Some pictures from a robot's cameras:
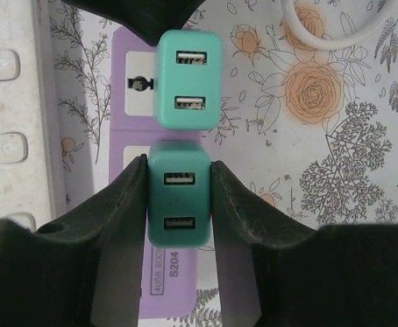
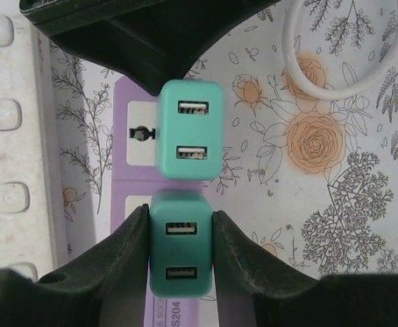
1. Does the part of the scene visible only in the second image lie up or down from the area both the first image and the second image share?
Up
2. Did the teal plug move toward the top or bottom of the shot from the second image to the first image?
Top
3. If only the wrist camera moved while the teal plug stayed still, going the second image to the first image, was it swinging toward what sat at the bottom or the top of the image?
The bottom
